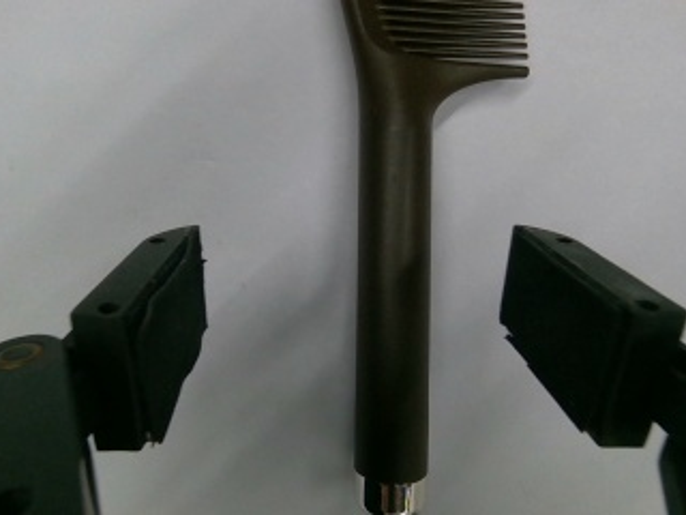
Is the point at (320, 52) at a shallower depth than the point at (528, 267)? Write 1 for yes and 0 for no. 0
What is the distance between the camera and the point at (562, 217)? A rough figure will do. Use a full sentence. In camera coordinates, the point at (562, 217) has a depth of 5 inches.
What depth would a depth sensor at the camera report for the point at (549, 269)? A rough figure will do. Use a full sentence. The distance from the camera to the point at (549, 269) is 3 inches.
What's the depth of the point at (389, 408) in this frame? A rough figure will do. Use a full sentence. Relative to the camera, the point at (389, 408) sits at a depth of 5 inches.
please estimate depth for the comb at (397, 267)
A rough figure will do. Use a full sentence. The z-distance from the camera to the comb at (397, 267) is 5 inches.
